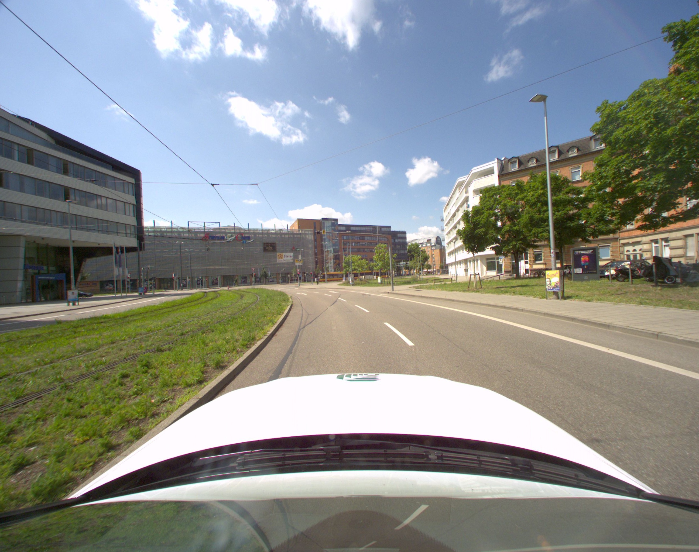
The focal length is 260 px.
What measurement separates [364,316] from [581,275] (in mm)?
17151

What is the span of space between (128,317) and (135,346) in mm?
9385

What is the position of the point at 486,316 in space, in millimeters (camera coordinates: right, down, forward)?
(4562, 1439, 9024)

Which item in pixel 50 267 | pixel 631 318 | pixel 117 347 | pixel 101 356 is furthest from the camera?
pixel 50 267

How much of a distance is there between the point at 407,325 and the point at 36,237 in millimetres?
48866

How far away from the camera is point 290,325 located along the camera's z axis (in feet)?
29.0

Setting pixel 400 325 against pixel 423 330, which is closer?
pixel 423 330

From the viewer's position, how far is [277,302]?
56.8ft

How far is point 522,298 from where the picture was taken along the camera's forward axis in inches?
490

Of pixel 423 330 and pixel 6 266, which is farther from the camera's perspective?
pixel 6 266

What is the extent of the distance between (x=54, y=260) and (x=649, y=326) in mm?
65154

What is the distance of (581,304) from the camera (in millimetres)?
9410

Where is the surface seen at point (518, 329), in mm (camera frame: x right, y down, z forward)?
(4314, 1425, 6888)

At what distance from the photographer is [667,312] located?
7131mm

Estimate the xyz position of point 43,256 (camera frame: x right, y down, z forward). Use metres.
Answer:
(-48.69, -2.82, 40.88)

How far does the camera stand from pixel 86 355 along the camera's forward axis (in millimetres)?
5827

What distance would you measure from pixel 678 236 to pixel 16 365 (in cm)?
4542

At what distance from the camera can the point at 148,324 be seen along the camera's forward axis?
32.8 feet

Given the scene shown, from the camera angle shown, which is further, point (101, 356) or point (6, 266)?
point (6, 266)

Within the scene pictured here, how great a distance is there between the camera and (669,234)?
90.3ft

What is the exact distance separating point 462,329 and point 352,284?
114ft

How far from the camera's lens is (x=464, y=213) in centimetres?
1891

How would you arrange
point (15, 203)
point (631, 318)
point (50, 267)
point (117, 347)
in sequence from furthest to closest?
point (50, 267)
point (15, 203)
point (631, 318)
point (117, 347)
